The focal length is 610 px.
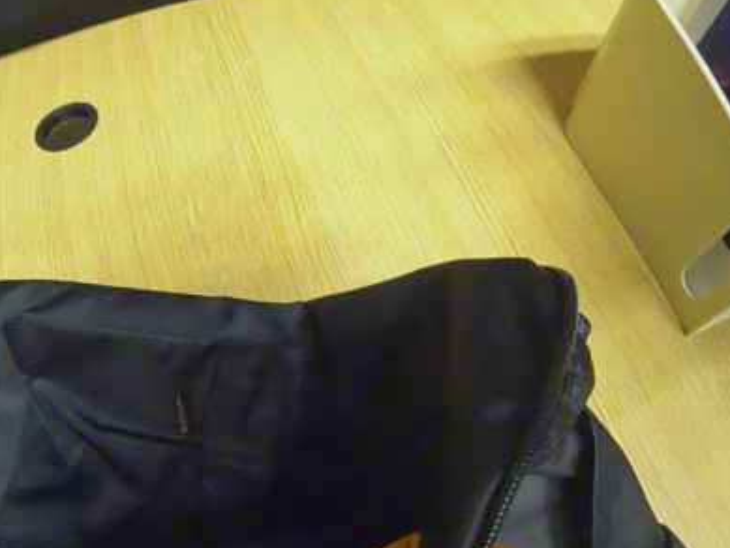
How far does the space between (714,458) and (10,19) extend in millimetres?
717

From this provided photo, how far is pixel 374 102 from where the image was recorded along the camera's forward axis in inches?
18.68

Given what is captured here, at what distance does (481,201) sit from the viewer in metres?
0.433

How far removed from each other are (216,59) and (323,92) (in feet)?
0.364

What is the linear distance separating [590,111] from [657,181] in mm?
92

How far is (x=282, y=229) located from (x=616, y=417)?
268mm

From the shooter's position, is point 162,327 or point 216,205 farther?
point 216,205

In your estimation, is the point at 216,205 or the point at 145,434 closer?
the point at 145,434

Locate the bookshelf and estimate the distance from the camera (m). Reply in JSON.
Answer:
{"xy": [669, 167], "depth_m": 0.361}

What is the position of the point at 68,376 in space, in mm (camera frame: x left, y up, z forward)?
(166, -61, 301)

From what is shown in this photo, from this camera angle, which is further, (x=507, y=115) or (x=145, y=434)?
(x=507, y=115)

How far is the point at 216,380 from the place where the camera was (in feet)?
1.043

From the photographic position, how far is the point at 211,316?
343mm

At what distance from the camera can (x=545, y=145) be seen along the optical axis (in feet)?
1.526

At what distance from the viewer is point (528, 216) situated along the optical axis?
429 mm

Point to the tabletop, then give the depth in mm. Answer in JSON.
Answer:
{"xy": [370, 115], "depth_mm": 467}

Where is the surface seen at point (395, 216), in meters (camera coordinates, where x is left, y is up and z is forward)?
(-0.021, 0.046, 0.421)

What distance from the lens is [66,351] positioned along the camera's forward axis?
1.015 feet

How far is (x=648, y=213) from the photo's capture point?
398 millimetres

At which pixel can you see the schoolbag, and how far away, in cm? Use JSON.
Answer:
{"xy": [220, 449], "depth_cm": 29.7}
